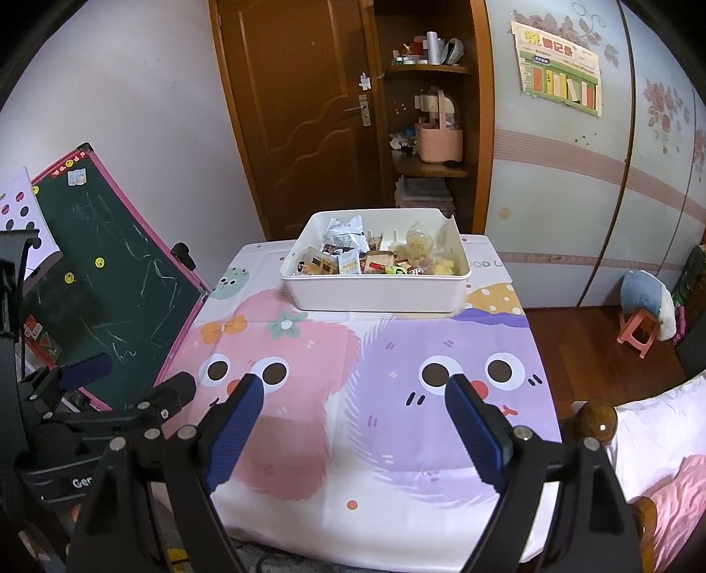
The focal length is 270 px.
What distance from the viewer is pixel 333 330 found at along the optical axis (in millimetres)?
457

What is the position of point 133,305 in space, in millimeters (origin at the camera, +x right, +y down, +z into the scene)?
(-598, 4, 554)

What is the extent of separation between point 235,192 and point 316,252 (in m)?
1.263

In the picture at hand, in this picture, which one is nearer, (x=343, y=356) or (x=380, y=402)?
(x=380, y=402)

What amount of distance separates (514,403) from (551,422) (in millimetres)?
68

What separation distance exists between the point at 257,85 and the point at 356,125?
65.6 centimetres

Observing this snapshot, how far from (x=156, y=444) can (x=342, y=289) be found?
0.383 meters

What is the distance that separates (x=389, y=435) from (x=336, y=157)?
1534 millimetres

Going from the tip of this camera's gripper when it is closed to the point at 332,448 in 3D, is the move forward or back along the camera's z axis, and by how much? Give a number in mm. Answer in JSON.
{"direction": "forward", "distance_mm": 182}

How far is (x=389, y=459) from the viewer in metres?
0.292

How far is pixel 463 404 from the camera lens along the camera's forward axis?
0.311 ft

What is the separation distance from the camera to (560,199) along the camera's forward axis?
2.682ft

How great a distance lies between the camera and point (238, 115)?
1.243 m

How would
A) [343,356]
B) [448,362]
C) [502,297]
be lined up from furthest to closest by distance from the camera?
[502,297] → [343,356] → [448,362]

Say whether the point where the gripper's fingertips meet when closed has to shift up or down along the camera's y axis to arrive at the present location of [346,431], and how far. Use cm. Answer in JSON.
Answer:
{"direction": "down", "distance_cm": 13.1}

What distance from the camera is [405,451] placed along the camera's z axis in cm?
29.7

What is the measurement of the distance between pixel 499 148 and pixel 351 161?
36.57 inches

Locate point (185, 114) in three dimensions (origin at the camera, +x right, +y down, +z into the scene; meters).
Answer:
(-0.812, -0.911, 0.866)

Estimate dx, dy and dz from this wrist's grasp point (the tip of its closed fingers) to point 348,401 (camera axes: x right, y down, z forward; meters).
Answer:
(-0.008, 0.099, 0.230)

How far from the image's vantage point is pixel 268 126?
130.5 cm

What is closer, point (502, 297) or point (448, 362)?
point (448, 362)

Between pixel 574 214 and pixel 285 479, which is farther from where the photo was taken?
pixel 574 214

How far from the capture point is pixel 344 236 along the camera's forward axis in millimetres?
565

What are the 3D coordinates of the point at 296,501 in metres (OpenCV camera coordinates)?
(-0.070, 0.242, 0.260)

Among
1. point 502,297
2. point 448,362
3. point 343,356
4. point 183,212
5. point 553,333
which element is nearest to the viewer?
point 448,362

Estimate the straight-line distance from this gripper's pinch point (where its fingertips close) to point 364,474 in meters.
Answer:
0.229

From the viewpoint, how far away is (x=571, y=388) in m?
0.914
